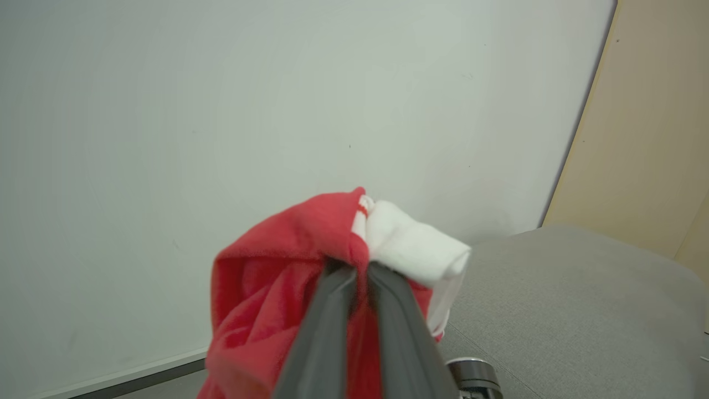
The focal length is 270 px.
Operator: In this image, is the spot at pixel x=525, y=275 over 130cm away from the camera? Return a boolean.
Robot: False
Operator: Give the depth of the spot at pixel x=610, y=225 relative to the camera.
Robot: About 130.2cm
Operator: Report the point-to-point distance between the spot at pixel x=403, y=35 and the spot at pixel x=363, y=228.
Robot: About 77.6cm
